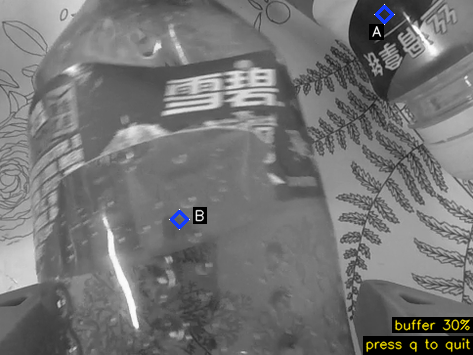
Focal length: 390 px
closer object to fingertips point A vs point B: Point B.
